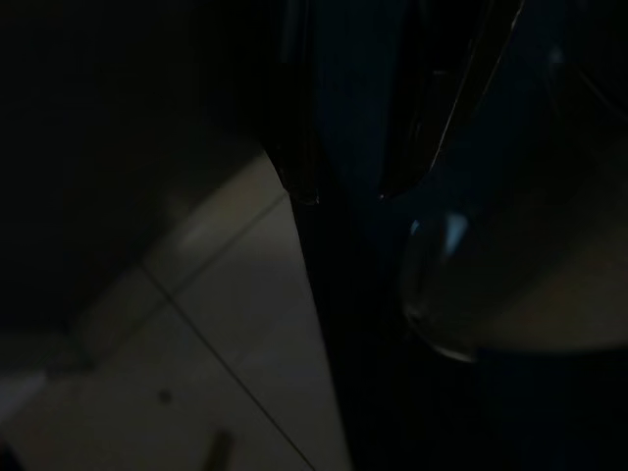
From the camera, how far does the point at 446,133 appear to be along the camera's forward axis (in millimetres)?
76

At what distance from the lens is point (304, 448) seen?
0.651 metres

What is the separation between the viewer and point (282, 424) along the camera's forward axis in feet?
2.172

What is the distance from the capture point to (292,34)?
0.199 ft

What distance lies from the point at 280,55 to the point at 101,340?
0.881 meters

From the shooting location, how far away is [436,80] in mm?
66

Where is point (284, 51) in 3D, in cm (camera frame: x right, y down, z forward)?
(-0.5, -3.1, 6.2)

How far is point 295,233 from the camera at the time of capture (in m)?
0.735

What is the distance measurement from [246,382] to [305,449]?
0.495ft

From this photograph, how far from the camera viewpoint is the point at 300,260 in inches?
28.58

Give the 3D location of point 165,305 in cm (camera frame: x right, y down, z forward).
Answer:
(-29.3, 12.1, 75.6)

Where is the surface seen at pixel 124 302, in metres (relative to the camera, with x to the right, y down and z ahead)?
(-0.391, 0.121, 0.789)

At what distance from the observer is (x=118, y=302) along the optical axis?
0.793 m

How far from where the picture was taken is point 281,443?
663mm
